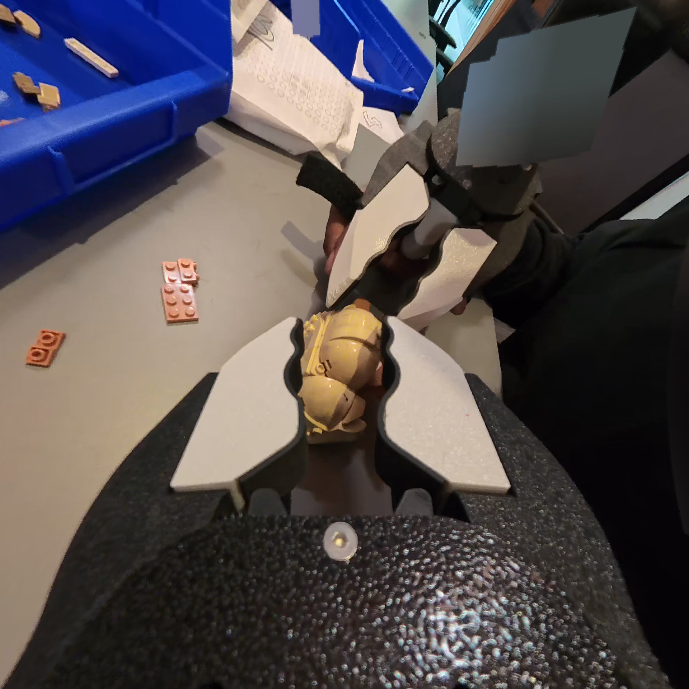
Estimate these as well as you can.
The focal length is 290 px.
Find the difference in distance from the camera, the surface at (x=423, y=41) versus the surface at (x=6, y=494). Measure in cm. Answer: 94.8 centimetres
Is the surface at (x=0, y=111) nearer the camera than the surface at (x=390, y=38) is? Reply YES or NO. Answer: YES
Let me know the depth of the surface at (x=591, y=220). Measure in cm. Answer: 60.8 centimetres
